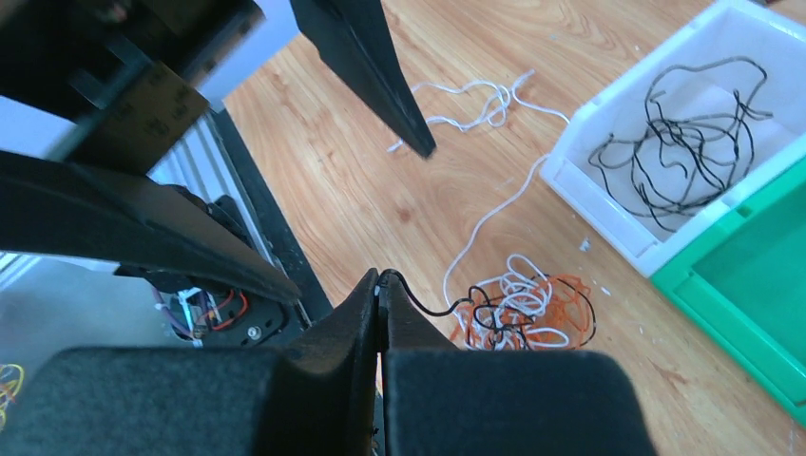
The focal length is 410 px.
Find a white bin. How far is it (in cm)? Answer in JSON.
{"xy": [737, 28], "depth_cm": 30.1}
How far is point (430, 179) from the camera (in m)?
0.428
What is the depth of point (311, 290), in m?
0.456
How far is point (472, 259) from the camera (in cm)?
38.3
